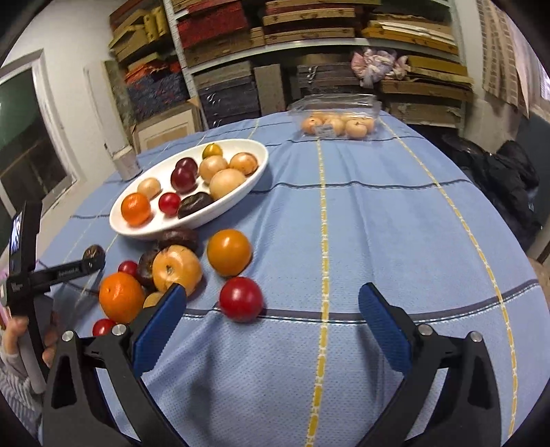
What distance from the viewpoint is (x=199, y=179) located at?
322mm

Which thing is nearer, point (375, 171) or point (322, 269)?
point (322, 269)

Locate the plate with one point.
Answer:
[193, 225]

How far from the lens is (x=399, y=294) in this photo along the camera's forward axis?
5.17 inches

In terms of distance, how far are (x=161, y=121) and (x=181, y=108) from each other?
0.617 feet

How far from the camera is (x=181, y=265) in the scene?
15.7 cm

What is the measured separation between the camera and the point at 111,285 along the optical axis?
0.140 meters

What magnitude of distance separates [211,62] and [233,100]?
31.5cm

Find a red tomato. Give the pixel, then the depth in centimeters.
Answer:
(241, 299), 13.1 centimeters

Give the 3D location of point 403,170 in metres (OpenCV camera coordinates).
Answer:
(0.185, -0.079, 0.248)

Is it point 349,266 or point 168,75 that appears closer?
point 349,266

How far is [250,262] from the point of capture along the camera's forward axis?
18.0 cm

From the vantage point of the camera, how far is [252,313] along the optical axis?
132 millimetres

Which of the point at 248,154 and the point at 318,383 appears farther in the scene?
the point at 248,154

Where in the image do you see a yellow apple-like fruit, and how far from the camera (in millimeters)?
[177, 268], 155 millimeters

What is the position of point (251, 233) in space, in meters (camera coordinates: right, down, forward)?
(-0.021, 0.008, 0.214)

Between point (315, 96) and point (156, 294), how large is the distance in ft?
1.525

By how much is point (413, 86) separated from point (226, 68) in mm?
1150

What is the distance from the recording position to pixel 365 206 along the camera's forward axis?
211mm

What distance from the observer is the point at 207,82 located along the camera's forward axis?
1117mm
